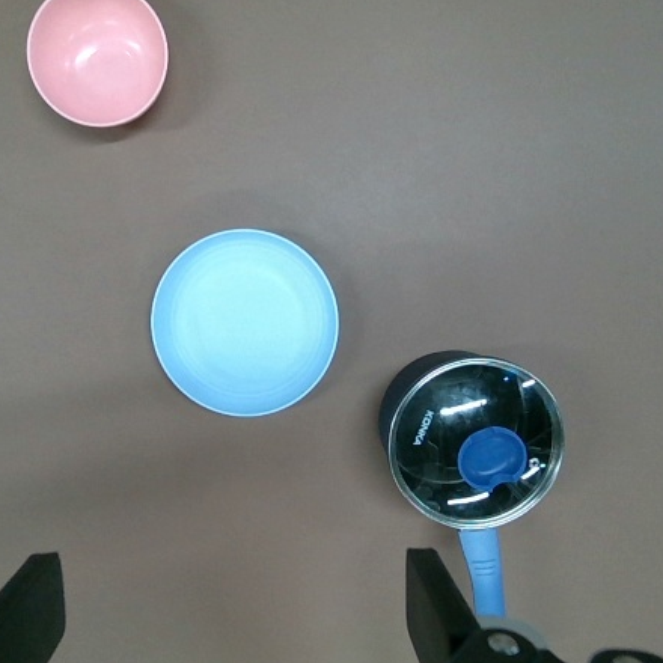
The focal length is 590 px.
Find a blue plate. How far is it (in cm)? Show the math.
Position in the image: (244, 320)
Opposite edges: (203, 240), (286, 406)
Apparent size = sqrt((286 - 203)^2 + (406 - 240)^2) = 186 px
Physical size ≈ 19.6 cm
Distance = focal length * physical size / apparent size = 590 * 19.6 / 186 = 62.2 cm
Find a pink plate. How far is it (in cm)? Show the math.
Position in the image: (97, 48)
Opposite edges: (27, 55), (168, 55)
Apparent size = 168 - 27 = 141 px
Physical size ≈ 13.9 cm
Distance = focal length * physical size / apparent size = 590 * 13.9 / 141 = 58.2 cm
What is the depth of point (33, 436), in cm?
65.8
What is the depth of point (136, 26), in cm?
59.2
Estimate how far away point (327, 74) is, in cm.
60.2
